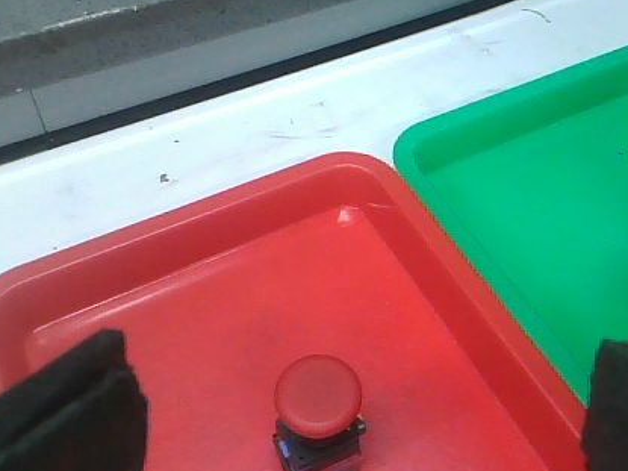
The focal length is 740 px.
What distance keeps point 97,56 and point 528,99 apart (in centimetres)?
29.3

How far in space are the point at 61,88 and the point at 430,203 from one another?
0.251 metres

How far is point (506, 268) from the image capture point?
45.4cm

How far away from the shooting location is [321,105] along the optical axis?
0.551 meters

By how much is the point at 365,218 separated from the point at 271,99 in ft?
0.447

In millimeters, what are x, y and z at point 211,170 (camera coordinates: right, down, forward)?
(-70, -44, 511)

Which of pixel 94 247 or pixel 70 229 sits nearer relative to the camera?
pixel 94 247

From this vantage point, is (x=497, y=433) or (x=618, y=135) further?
(x=618, y=135)

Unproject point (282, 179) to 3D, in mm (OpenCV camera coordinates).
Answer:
(-20, -35, 464)

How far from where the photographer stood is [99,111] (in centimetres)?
53.1

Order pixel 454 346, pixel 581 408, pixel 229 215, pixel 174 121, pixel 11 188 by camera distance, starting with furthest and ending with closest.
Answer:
pixel 174 121
pixel 11 188
pixel 229 215
pixel 454 346
pixel 581 408

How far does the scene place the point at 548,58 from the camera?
57.9cm

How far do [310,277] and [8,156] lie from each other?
0.229m

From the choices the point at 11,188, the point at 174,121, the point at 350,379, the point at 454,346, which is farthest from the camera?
the point at 174,121

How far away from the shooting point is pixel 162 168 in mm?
513

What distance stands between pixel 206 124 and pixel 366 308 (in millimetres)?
192

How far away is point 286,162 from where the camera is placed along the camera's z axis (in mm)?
515

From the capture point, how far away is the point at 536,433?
0.378 metres

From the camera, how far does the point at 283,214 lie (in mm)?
469

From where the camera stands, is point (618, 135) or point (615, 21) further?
point (615, 21)

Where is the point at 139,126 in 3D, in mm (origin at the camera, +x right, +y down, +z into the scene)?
(-123, -78, 539)

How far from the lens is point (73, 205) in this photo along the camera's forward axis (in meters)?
0.494

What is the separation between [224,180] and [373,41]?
0.608 ft
